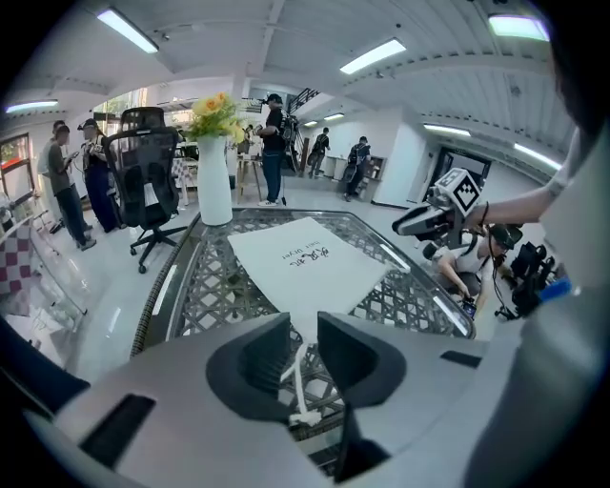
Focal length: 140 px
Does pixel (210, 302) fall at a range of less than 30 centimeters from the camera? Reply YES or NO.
YES

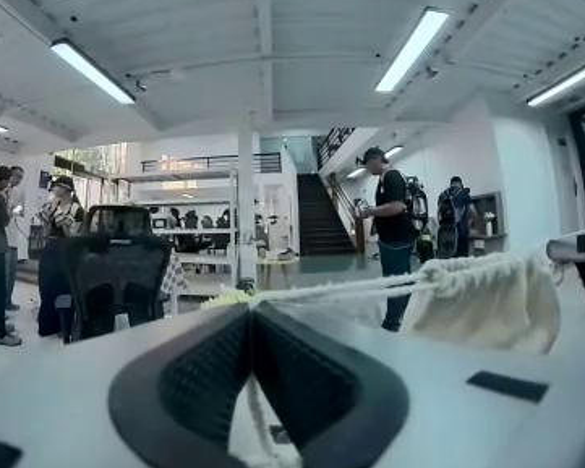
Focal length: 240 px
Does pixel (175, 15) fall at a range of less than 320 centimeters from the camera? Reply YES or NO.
YES

